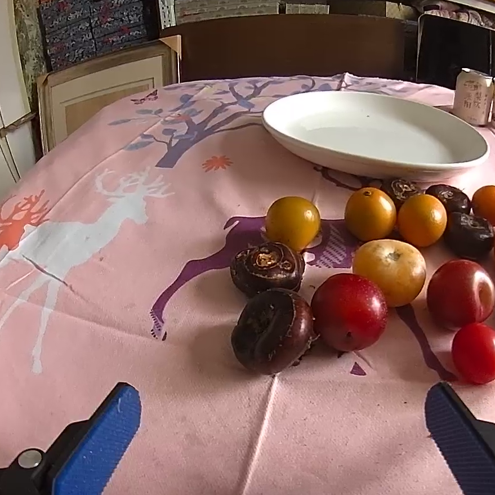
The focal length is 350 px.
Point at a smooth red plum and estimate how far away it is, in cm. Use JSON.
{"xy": [349, 311], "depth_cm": 15.9}
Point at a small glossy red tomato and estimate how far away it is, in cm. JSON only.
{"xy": [478, 353], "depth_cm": 14.8}
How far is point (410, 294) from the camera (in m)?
0.182
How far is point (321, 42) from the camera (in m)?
0.999
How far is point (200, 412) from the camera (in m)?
0.154
